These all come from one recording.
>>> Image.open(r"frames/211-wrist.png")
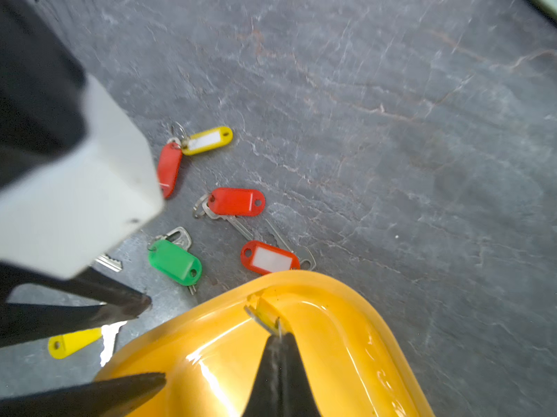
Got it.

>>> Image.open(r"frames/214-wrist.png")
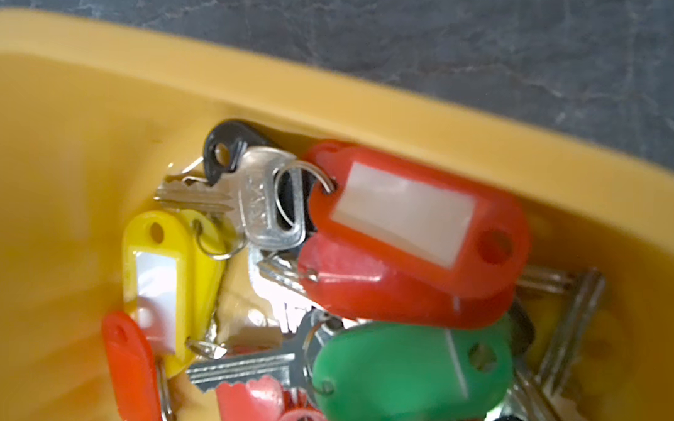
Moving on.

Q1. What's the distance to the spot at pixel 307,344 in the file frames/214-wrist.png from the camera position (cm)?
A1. 11.4 cm

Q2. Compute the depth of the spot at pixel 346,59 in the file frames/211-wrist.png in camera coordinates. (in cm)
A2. 22.5 cm

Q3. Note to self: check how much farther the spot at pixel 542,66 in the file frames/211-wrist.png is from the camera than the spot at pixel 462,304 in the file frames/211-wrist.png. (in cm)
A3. 3.6 cm

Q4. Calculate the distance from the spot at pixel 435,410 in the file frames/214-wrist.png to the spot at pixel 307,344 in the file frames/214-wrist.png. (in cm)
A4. 3.6 cm

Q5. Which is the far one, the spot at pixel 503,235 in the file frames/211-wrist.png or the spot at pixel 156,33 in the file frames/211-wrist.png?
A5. The spot at pixel 156,33 in the file frames/211-wrist.png

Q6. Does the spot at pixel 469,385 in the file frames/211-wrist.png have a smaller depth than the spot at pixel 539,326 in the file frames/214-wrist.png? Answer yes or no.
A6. No

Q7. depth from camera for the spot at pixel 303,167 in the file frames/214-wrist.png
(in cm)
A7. 10.4 cm

